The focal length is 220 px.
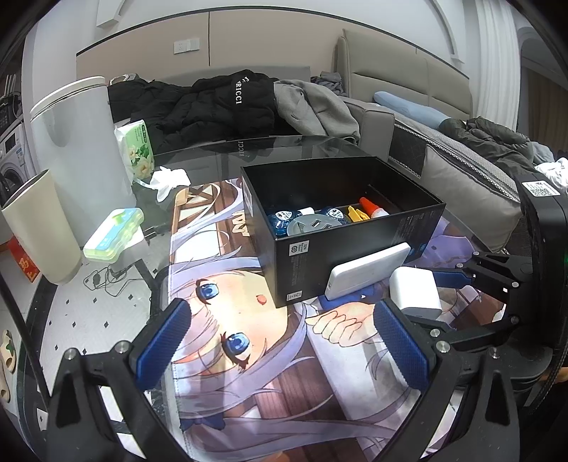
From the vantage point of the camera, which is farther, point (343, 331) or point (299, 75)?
point (299, 75)

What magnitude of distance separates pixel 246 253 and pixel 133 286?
0.126m

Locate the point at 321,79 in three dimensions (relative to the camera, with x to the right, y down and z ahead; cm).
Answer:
(24.9, -101.9, 114.0)

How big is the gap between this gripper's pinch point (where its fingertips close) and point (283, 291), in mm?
27

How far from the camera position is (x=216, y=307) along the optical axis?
0.170 metres

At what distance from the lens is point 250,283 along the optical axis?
191mm

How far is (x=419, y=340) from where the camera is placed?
0.067 m

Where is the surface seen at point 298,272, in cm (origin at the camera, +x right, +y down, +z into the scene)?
(1.1, 2.4, 14.7)

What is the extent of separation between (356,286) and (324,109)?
0.893 meters

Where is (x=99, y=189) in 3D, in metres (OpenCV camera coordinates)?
(-0.249, -0.063, 0.214)

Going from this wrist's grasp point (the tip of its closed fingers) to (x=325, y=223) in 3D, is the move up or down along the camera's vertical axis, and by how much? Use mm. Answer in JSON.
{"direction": "up", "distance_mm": 48}

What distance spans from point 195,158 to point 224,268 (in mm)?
351

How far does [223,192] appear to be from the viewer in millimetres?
314

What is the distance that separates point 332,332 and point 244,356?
69mm

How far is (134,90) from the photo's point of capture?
2.220 ft

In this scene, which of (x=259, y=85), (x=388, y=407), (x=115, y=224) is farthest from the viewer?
(x=259, y=85)

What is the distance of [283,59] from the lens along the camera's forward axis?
110.8 cm

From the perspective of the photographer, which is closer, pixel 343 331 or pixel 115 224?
pixel 343 331

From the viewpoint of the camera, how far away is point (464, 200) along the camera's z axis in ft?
1.722

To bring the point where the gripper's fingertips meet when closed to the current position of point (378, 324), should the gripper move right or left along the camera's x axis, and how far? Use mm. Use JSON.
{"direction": "right", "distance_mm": 52}

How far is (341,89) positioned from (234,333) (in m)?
1.480

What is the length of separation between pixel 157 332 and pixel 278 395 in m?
0.093

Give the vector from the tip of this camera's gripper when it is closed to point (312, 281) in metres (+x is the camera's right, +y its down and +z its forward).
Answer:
(0.023, -0.001, 0.030)

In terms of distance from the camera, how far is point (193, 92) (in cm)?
86.2

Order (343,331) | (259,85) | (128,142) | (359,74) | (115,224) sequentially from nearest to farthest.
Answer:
(343,331) < (115,224) < (128,142) < (259,85) < (359,74)

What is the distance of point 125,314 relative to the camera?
0.154 meters

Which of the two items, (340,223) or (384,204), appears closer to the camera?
(340,223)
